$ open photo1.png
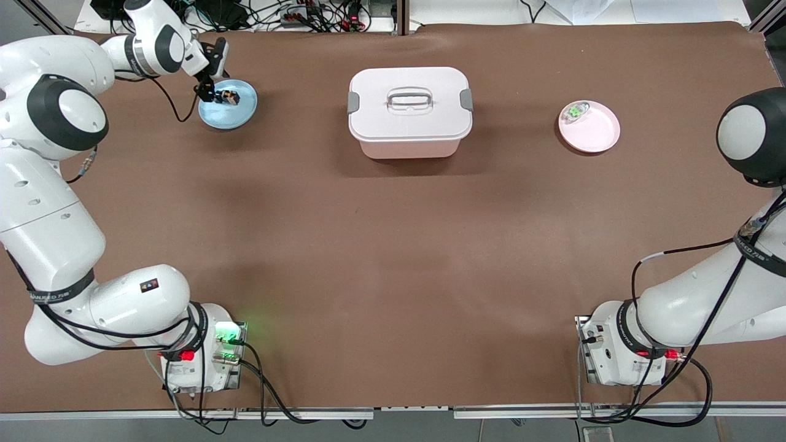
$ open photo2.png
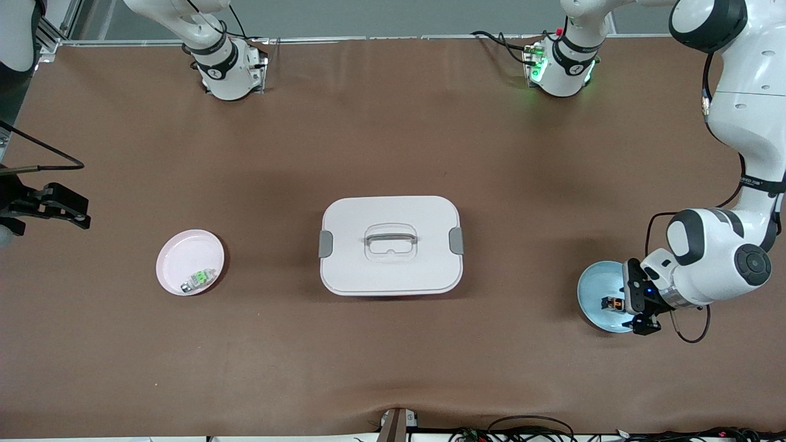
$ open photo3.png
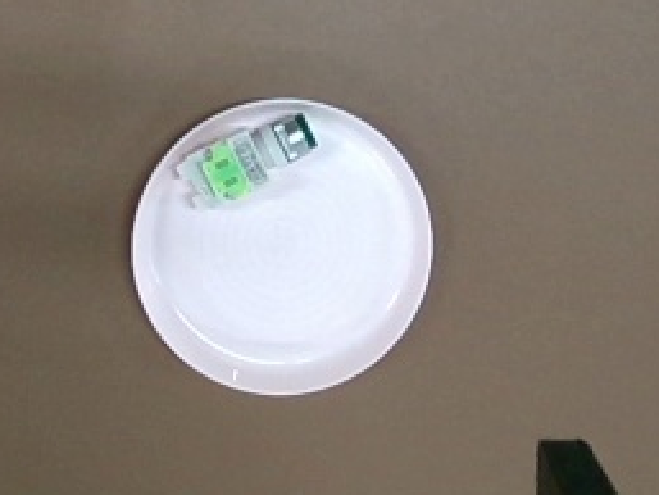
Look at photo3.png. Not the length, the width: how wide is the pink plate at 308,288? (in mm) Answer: ~185 millimetres
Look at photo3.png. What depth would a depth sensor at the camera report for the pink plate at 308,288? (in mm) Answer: ~627 millimetres
